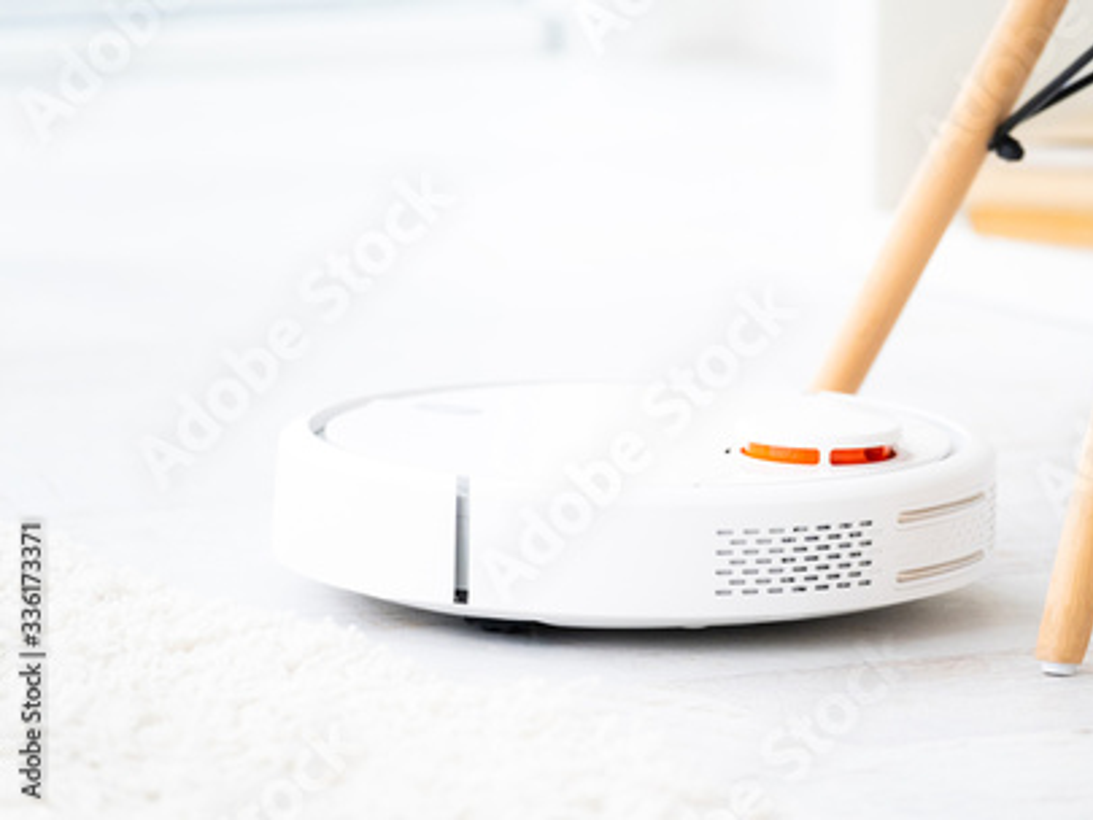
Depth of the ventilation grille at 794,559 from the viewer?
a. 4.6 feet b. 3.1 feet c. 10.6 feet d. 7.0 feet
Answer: a
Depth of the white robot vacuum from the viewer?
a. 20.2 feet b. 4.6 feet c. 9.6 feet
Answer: b
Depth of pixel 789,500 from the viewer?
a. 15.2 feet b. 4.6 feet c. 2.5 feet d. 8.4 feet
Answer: b
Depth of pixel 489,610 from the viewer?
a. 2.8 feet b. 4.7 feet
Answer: b
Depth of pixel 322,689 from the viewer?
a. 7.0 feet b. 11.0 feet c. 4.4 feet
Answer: c
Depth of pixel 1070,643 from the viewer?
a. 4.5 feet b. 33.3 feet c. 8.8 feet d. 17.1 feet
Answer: a
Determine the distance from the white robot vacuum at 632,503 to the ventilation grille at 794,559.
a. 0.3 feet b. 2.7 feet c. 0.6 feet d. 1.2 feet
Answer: a
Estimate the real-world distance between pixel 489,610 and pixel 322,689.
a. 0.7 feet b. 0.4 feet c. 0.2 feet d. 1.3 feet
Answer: b
